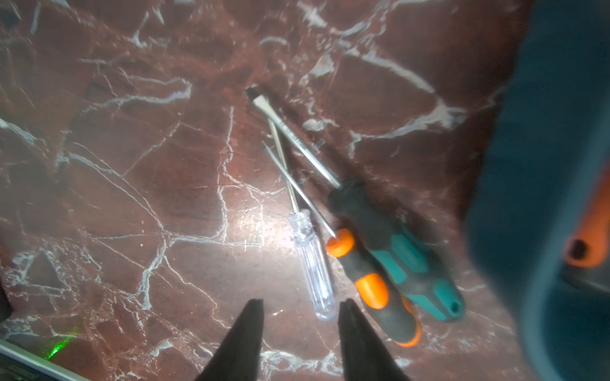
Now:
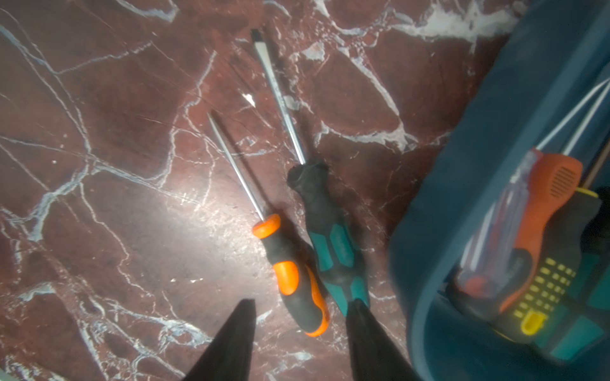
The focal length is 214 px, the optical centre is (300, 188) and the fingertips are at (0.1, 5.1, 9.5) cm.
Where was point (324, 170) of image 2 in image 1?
[363, 185]
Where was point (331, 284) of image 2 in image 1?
[411, 294]
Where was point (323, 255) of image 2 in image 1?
[392, 268]
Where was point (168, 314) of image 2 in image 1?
[263, 346]
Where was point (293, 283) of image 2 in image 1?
[381, 296]
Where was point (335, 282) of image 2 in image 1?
[415, 292]
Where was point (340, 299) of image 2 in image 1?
[426, 305]
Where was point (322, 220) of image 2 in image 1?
[378, 236]
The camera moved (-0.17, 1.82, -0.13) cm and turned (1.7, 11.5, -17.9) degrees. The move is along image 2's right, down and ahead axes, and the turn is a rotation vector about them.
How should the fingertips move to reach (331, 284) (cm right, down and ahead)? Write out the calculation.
Same point in image 1: (411, 294)
Lens distortion: small
Corrected for the turn = (411, 294) rotated by (-1.7, -11.5, 17.9) degrees = (327, 316)
Parallax in y = 316 − 284 = 32 px
Pixels from centre = 316 − 188 = 128 px
Depth = (focal length × move down − pixels from centre × move ahead) / parallax = (214 × 1.82 − 128 × (-0.13)) / 32 = (389.48 − (-16.64)) / 32 = 406.12 / 32 = 12.7 cm
Right of the camera ≈ 1.8 cm
Down from the camera ≈ 5.3 cm
From the fingertips = (right, down, depth) − fingertips = (1.8, 5.3, 12.7) − (0.1, 5.1, 9.5) = (1.7, 0.2, 3.2) cm
Is that point where the fingertips would close? no
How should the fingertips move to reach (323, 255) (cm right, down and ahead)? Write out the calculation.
Same point in image 1: (392, 268)
Lens distortion: small
Corrected for the turn = (392, 268) rotated by (-1.7, -11.5, 17.9) degrees = (318, 288)
Parallax in y = 288 − 255 = 33 px
Pixels from centre = 288 − 188 = 100 px
Depth = (focal length × move down − pixels from centre × move ahead) / parallax = (214 × 1.82 − 100 × (-0.13)) / 33 = (389.48 − (-13)) / 33 = 402.48 / 33 = 12.2 cm
Right of the camera ≈ 1.3 cm
Down from the camera ≈ 3.6 cm
From the fingertips = (right, down, depth) − fingertips = (1.3, 3.6, 12.2) − (0.1, 5.1, 9.5) = (1.2, -1.5, 2.7) cm
Is that point where the fingertips would close? no
